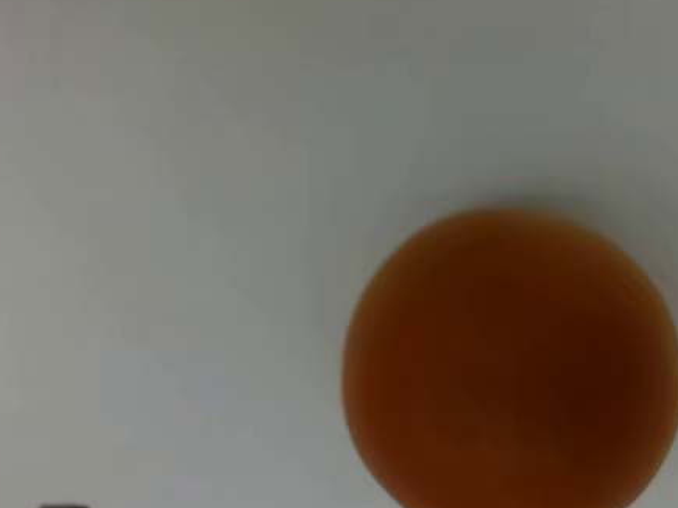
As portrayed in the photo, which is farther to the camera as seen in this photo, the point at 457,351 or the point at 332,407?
the point at 332,407

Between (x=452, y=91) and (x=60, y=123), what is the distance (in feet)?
0.29

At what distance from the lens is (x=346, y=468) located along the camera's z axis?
214 millimetres

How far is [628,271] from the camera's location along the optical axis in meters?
0.19

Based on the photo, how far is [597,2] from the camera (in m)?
0.20

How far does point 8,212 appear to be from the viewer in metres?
0.22

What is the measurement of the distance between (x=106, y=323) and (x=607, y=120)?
0.12 m

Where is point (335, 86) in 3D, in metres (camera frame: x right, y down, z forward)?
(-0.001, -0.037, 0.211)

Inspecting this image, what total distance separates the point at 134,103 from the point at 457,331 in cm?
9.3

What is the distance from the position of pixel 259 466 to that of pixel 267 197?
0.06 meters

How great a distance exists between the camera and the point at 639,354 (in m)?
0.18

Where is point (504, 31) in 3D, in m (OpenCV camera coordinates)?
(0.036, -0.048, 0.204)

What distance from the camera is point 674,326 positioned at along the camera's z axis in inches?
7.64

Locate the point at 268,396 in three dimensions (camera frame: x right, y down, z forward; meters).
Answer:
(-0.016, 0.033, 0.216)

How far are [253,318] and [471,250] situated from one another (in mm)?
58

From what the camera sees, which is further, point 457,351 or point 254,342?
point 254,342

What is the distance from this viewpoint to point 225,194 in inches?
8.49

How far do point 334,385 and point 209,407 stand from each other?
0.098 ft

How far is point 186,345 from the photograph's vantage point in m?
0.22

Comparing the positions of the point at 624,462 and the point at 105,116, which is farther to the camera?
the point at 105,116

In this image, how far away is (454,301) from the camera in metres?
0.18
